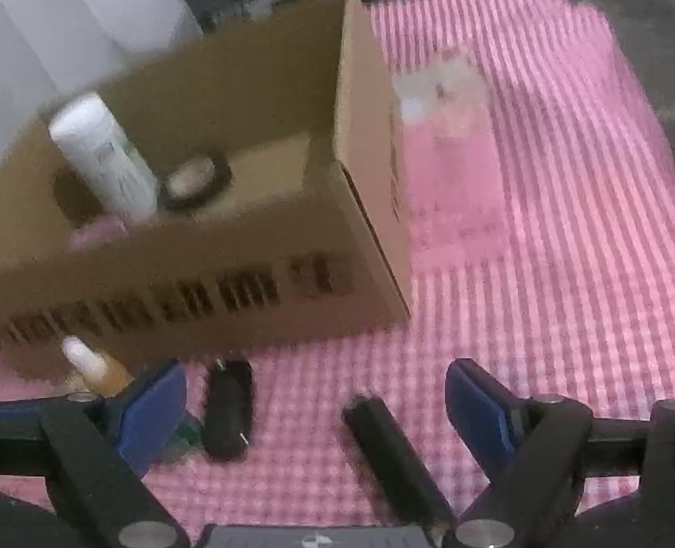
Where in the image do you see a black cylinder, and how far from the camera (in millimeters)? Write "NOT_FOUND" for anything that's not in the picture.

396,458, 243 millimeters

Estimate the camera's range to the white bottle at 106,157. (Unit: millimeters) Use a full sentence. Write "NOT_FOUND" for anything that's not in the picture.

The range from the camera to the white bottle at 106,157 is 419 millimeters.

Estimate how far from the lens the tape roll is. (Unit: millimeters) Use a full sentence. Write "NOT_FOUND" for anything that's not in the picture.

In camera coordinates, the tape roll has a depth of 463 millimeters.

